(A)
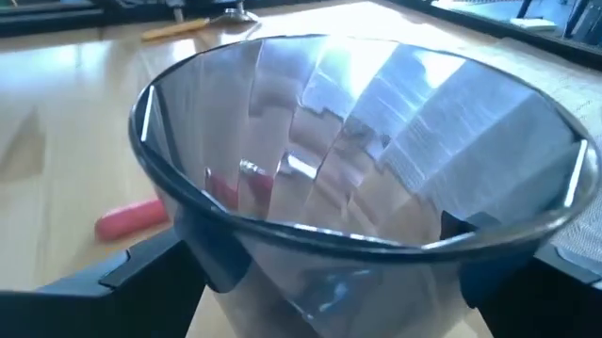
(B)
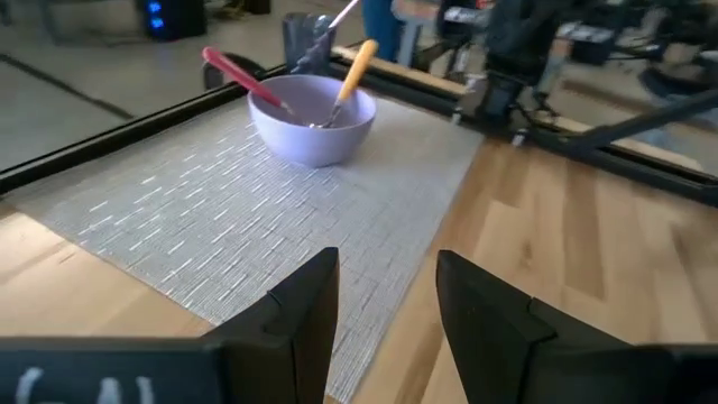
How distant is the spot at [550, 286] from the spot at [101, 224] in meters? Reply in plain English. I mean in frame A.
In the real scene, the spot at [101, 224] and the spot at [550, 286] are separated by 0.209 m, point to point.
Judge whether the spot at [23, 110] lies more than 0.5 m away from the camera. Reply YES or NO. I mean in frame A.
NO
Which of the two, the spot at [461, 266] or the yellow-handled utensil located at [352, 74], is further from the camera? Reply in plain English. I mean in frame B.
Given the spot at [461, 266] and the yellow-handled utensil located at [352, 74], the farther one from the lens is the yellow-handled utensil located at [352, 74].
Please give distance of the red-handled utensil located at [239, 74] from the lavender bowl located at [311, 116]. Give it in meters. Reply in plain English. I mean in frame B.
Straight-line distance, the red-handled utensil located at [239, 74] to the lavender bowl located at [311, 116]: 0.117 m.
